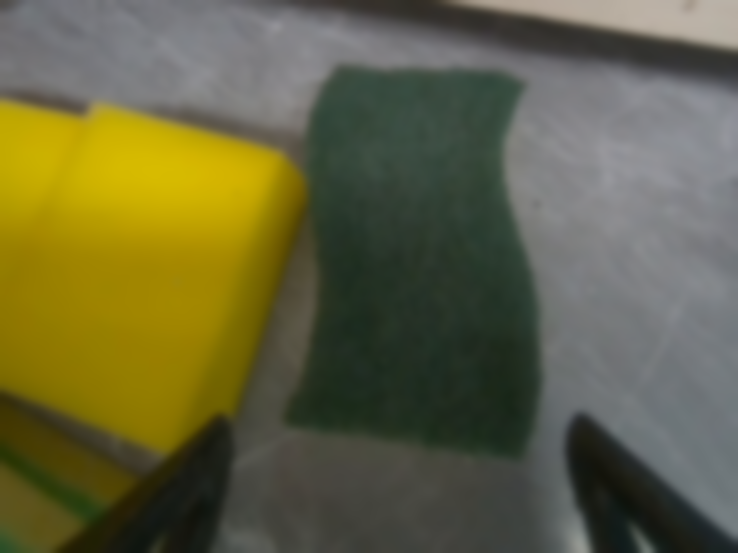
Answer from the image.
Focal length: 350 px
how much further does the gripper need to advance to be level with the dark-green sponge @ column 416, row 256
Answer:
0.032 m.
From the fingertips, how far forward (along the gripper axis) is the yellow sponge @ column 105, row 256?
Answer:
0.030 m.
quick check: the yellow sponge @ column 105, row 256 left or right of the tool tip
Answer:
Left.
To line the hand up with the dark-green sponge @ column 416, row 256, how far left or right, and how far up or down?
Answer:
Right 0.006 m / up 0.035 m.
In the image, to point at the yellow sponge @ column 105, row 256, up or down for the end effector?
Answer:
Up.
